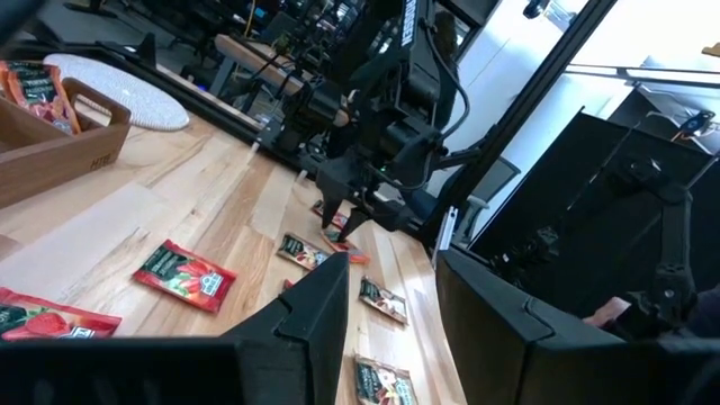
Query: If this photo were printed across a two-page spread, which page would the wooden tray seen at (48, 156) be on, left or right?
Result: left
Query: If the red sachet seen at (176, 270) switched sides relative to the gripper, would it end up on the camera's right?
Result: yes
